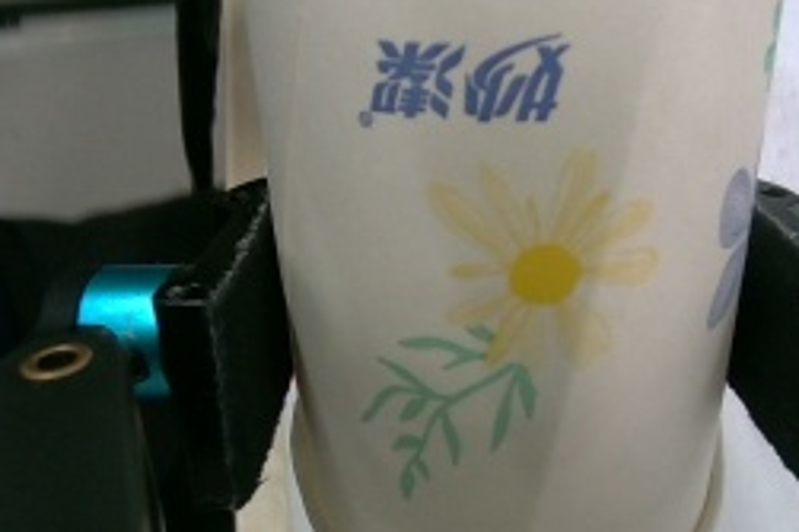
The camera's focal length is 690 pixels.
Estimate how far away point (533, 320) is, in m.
0.077
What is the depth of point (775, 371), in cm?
9.0
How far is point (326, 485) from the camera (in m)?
0.098
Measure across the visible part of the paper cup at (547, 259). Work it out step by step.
True span ~ 5.7 cm
Opposite edges: (284, 259), (743, 259)
Span in the image = 743 - 284 = 459 px
